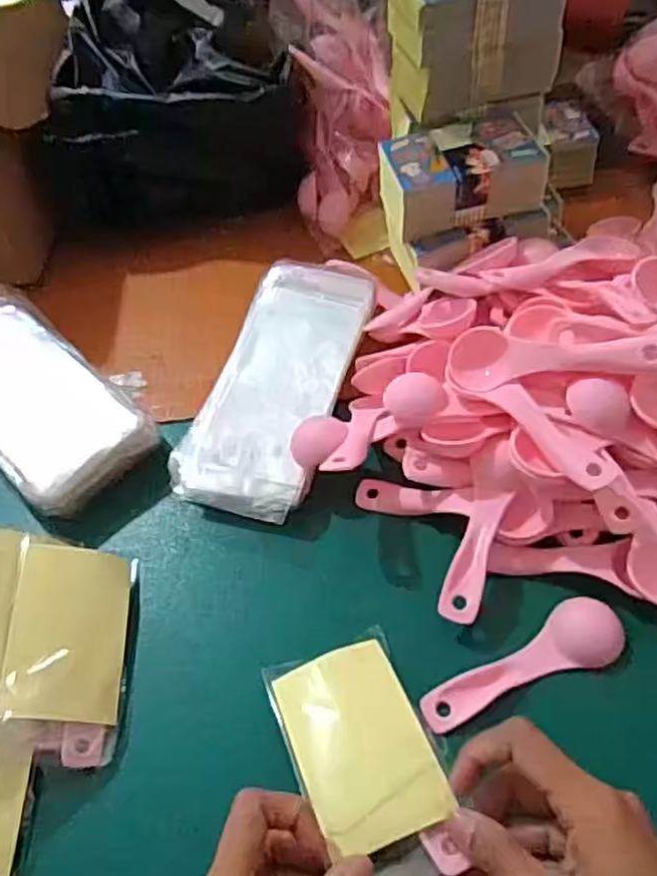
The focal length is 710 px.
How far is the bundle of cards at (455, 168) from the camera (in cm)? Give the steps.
Opposite edges: (399, 190), (547, 151)
True size parallel to the image plane ≈ 9.9 cm
Size in pixels = sqrt((547 - 399)^2 + (190 - 151)^2) = 153 px
Depth = focal length * true size / size in pixels = 710 * 9.9 / 153 = 45.9 cm
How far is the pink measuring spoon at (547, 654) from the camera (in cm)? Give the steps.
Opposite edges: (419, 702), (620, 620)
True size parallel to the image plane ≈ 11.1 cm
Size in pixels = sqrt((620 - 419)^2 + (702 - 620)^2) = 217 px
Depth = focal length * true size / size in pixels = 710 * 11.1 / 217 = 36.3 cm
